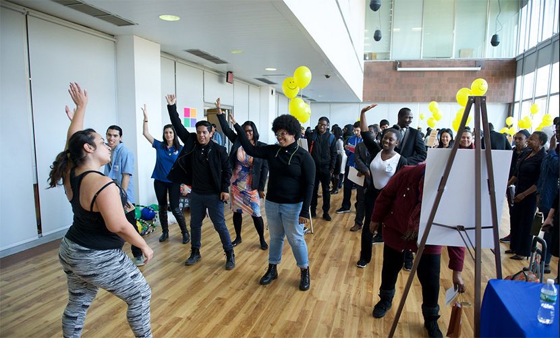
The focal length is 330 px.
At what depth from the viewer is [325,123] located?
230 inches

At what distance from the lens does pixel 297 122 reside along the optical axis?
10.5ft

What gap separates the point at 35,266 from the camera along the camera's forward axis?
12.1 ft

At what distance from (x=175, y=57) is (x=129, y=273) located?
566 centimetres

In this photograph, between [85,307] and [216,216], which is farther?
[216,216]

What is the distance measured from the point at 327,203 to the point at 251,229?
5.01 ft

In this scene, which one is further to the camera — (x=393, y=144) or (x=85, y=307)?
(x=393, y=144)

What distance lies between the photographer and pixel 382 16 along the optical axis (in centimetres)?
1659

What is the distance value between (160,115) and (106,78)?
0.98 meters

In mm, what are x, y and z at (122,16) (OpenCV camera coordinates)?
(-2004, -1940, 4215)

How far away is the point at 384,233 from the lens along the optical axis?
259 centimetres

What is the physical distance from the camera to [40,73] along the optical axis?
4.14m

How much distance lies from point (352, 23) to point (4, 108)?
30.6 ft

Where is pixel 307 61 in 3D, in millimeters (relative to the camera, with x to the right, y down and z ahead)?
(553, -2169, 6699)

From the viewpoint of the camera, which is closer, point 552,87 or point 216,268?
point 216,268

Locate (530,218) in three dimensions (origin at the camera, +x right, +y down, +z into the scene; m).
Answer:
(3.11, 0.62, 4.11)

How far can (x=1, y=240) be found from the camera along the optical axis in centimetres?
383

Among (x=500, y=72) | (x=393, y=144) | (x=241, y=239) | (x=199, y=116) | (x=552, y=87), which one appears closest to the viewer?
(x=393, y=144)

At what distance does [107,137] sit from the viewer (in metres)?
3.80

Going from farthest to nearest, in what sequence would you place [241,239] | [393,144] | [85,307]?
1. [241,239]
2. [393,144]
3. [85,307]

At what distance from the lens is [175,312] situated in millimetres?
2838

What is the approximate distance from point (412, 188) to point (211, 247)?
118 inches

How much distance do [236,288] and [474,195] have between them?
2.32m
